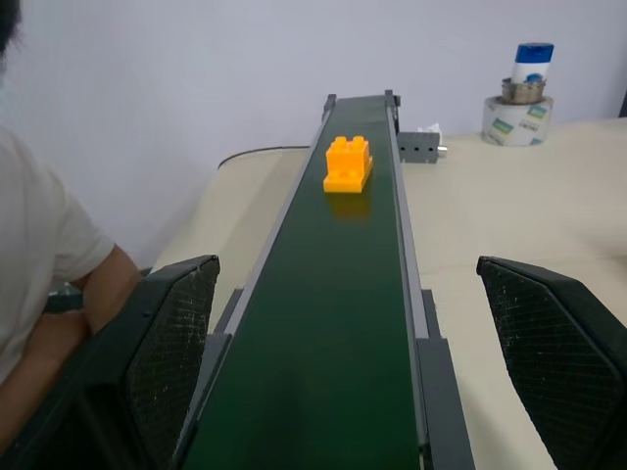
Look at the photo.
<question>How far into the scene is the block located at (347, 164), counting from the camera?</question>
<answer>I'd say 29.6 cm.</answer>
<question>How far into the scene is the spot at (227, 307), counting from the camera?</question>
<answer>I'd say 18.7 cm.</answer>
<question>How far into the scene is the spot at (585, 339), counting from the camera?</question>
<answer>I'd say 6.3 cm.</answer>
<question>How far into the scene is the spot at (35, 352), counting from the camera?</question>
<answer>I'd say 53.0 cm.</answer>
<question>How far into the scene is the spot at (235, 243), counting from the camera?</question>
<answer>I'd say 41.7 cm.</answer>
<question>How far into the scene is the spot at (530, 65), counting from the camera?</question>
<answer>I'd say 54.0 cm.</answer>
